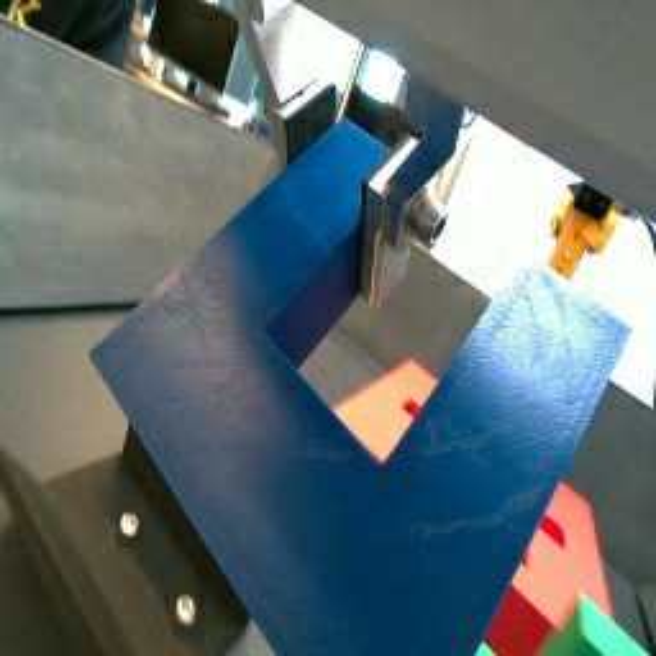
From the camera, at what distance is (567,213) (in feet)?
1.82

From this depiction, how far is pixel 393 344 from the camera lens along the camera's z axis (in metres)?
0.61

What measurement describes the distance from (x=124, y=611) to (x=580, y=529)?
1.289 ft

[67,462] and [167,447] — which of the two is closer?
[167,447]

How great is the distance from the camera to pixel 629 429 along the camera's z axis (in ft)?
1.56

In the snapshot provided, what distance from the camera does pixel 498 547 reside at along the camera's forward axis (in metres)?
0.08

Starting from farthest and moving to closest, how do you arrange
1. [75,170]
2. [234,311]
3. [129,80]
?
1. [129,80]
2. [75,170]
3. [234,311]

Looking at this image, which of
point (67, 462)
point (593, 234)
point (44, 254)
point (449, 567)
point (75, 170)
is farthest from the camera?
point (593, 234)

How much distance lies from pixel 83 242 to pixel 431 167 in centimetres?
37.0

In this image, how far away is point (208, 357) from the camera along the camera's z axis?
0.10 m

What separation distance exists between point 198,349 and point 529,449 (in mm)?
80

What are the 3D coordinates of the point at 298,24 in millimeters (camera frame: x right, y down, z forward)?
(-7, -70, 122)

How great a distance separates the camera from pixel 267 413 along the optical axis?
0.308ft

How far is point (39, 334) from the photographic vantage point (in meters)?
0.32

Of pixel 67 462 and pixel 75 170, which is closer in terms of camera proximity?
pixel 67 462

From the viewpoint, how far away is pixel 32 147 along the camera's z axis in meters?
0.35

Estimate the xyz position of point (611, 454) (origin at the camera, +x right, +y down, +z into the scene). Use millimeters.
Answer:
(355, 117, 484)

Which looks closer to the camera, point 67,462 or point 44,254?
point 67,462

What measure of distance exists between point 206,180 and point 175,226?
3.46 inches

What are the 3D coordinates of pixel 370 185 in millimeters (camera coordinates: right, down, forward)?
(13, -28, 107)

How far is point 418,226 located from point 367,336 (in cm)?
51.9

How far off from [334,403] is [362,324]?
7.44 inches

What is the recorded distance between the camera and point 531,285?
10.7 cm
